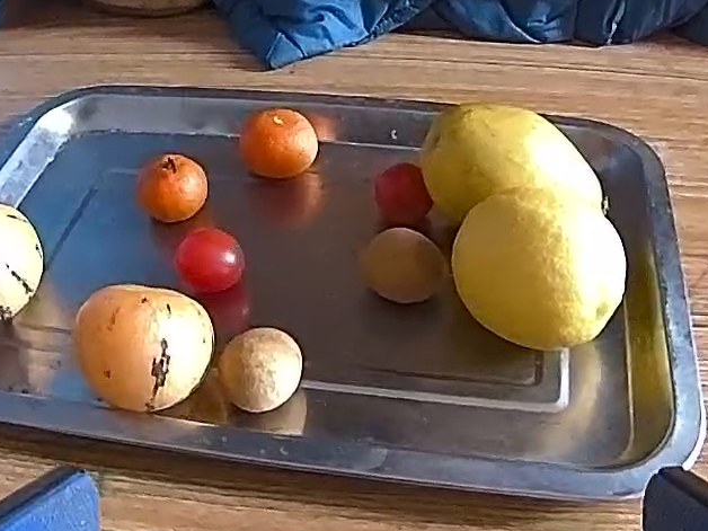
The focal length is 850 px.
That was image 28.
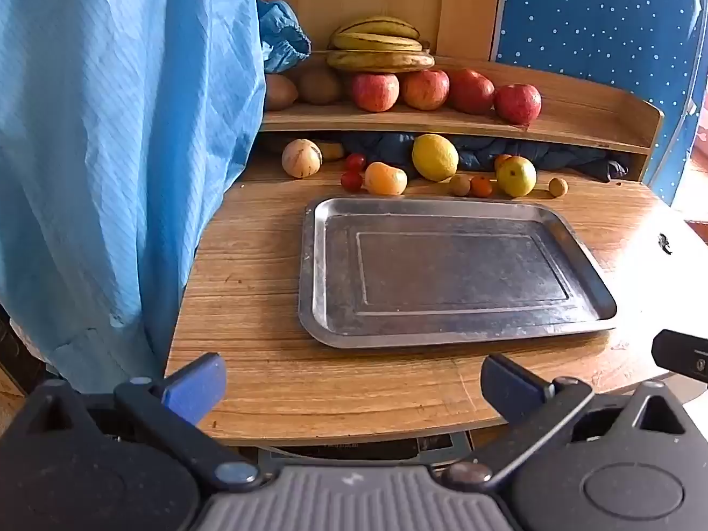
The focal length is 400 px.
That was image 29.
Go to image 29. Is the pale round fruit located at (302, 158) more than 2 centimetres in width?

yes

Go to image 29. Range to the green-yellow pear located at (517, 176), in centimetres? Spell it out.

forty-five centimetres

